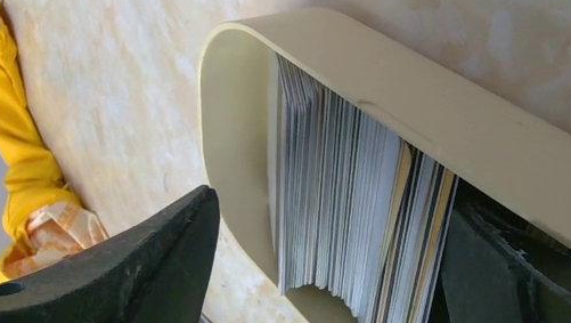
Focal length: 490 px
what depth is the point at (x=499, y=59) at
~132 mm
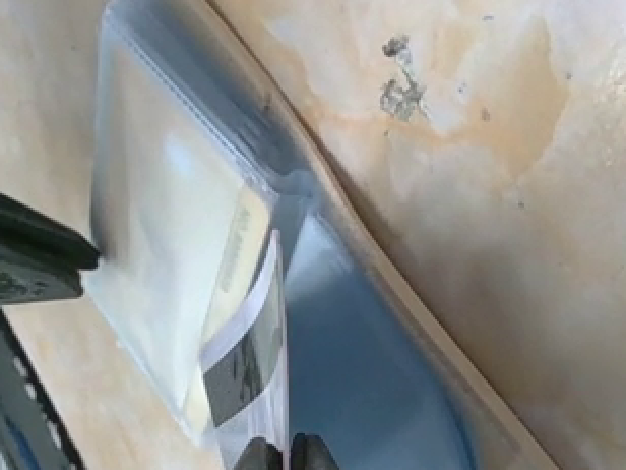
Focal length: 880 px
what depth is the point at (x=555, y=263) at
~123 mm
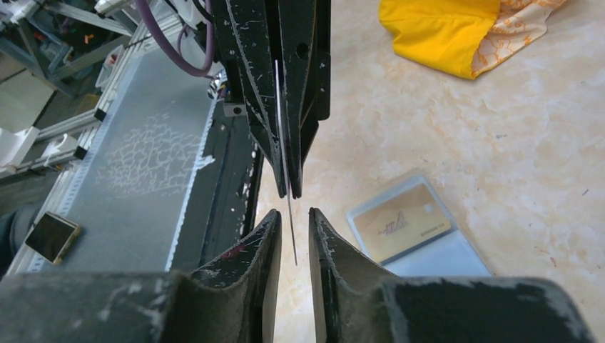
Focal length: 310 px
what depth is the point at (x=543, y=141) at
~313 mm
